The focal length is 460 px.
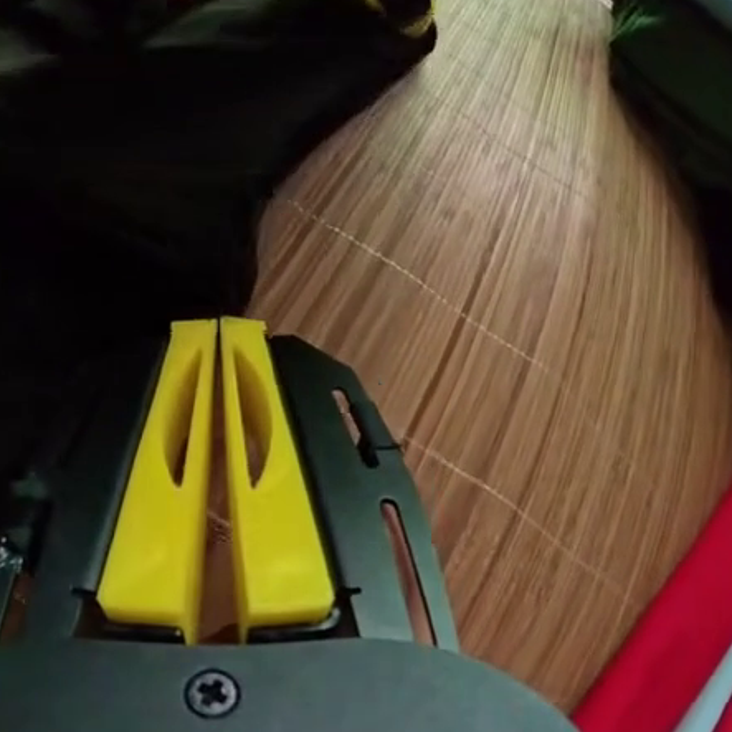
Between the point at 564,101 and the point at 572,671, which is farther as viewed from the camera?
the point at 564,101

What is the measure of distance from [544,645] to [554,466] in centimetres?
9.6

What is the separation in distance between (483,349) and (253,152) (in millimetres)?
147

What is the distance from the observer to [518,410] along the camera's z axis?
0.238 metres

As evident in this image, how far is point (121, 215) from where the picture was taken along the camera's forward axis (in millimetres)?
153

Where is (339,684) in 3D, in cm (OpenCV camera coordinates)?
(-0.1, 3.8, 4.8)

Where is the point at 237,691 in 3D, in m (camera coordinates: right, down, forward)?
(-0.012, 0.038, 0.045)

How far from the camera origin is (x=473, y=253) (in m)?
0.254

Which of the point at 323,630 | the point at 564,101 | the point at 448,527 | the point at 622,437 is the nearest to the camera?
the point at 323,630

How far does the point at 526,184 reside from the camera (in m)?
0.289

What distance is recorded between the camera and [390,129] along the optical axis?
0.848 feet

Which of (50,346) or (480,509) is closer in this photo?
(50,346)

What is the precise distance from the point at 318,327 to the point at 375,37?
6.94 inches

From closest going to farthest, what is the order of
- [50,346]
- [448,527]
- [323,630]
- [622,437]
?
[323,630]
[50,346]
[448,527]
[622,437]

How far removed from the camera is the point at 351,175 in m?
0.238

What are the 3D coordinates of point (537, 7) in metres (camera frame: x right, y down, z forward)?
(0.206, -0.354, 0.387)

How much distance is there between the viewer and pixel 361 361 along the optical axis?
0.212 metres

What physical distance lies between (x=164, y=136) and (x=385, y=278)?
124 millimetres

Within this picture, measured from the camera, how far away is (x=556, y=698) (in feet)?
0.728

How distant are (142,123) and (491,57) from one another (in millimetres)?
290

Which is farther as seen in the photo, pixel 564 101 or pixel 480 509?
pixel 564 101

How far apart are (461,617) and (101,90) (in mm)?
291

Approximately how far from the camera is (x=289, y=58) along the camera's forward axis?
196mm
